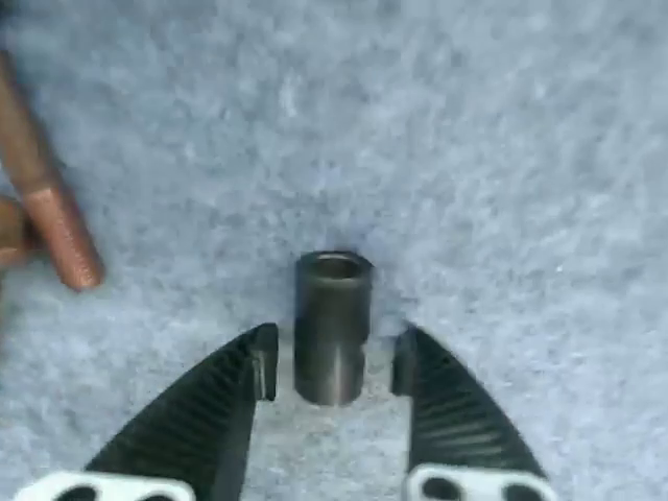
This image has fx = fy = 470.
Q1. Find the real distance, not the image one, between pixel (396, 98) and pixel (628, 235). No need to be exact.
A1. Approximately 6 cm

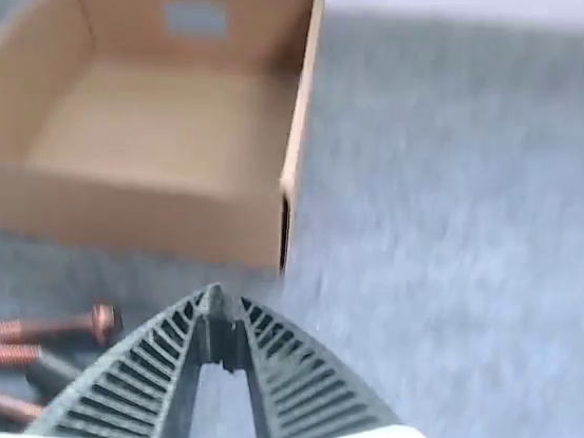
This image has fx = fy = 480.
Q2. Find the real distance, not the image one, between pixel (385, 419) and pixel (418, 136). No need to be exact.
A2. Approximately 27 cm

